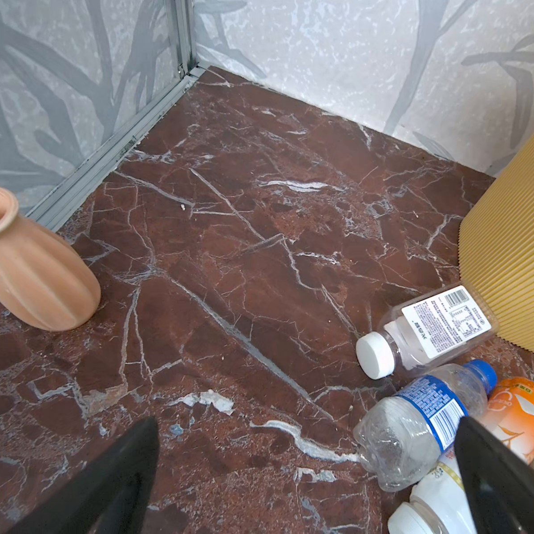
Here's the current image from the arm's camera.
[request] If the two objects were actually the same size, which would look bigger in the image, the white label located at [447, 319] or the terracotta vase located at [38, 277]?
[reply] the terracotta vase
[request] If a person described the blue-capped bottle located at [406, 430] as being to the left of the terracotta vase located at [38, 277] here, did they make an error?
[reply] yes
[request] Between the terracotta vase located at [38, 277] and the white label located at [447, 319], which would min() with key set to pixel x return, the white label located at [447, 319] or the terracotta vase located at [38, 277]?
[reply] the terracotta vase
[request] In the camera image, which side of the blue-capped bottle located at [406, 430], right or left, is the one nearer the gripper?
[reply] left
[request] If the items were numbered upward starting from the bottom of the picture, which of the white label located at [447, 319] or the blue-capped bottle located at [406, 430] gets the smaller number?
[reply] the blue-capped bottle
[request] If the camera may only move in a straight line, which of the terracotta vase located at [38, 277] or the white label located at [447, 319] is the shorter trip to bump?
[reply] the terracotta vase
